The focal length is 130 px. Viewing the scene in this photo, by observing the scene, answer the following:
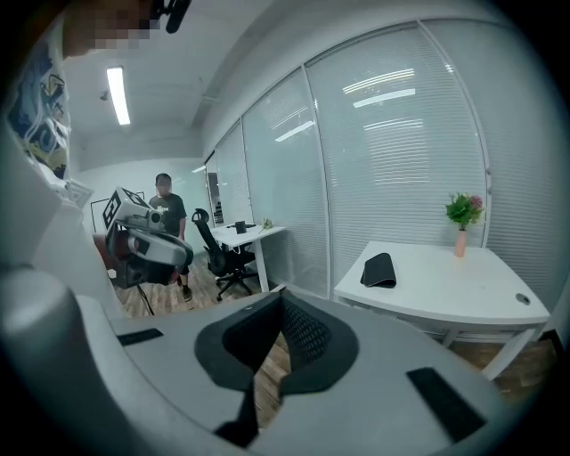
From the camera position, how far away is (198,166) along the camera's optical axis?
313.5 centimetres

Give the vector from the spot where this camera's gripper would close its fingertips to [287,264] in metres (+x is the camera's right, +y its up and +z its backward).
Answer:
(0.041, -0.415, -1.464)

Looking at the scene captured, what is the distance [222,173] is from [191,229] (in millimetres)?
1720

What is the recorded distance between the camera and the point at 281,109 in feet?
3.794

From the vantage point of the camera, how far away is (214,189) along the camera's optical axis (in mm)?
3413

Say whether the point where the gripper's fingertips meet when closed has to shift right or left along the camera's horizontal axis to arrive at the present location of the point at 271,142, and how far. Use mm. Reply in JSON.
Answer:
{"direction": "left", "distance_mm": 140}

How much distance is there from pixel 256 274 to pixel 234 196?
1327 mm

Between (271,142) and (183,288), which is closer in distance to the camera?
(271,142)

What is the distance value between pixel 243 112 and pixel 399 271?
95.03 inches

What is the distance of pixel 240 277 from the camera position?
174.3cm

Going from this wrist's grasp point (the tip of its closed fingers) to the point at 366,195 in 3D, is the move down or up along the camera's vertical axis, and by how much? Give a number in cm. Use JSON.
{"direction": "up", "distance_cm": 26.7}

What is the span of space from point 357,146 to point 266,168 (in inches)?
39.59

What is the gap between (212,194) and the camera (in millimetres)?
3402

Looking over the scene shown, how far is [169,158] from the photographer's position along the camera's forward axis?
258.6cm

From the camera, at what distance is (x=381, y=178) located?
75.0 cm

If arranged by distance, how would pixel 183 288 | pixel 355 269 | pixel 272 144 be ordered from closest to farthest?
1. pixel 355 269
2. pixel 272 144
3. pixel 183 288

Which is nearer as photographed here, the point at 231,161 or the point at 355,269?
the point at 355,269

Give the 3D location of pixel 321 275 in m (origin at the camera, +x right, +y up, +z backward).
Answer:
(0.361, -0.491, -1.254)

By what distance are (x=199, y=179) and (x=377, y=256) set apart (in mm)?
4045

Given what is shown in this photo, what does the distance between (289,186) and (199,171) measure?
3.192 meters

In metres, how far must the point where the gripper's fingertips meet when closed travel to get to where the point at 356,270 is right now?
0.553

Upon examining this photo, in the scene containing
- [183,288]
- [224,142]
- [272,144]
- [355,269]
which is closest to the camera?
[355,269]

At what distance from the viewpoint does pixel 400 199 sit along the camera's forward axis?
692mm

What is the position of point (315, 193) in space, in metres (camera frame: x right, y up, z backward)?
(0.271, 0.278, -1.129)

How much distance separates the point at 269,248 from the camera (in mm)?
1756

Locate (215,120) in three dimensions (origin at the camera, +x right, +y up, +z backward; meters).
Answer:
(-1.527, 2.324, -2.327)

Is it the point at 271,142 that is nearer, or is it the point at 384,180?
the point at 384,180
